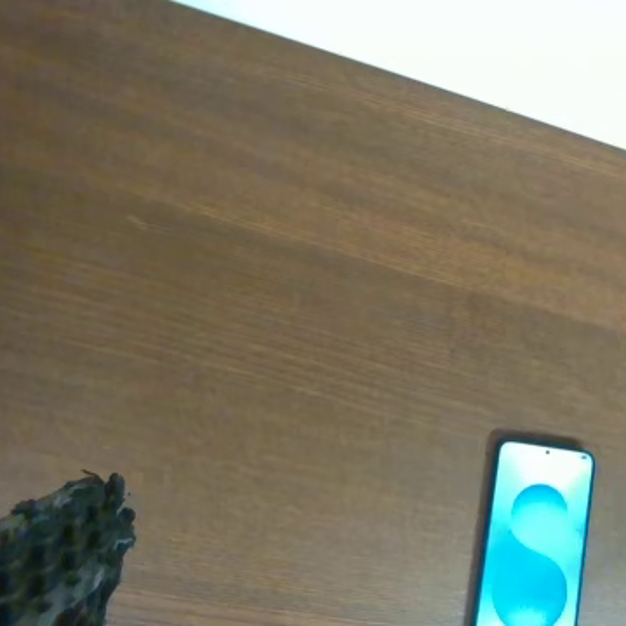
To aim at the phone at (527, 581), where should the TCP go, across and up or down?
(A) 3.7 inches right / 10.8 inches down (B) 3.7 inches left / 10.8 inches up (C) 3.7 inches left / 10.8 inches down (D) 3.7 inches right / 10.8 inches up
A

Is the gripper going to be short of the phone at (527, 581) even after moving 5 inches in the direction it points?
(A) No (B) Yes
B

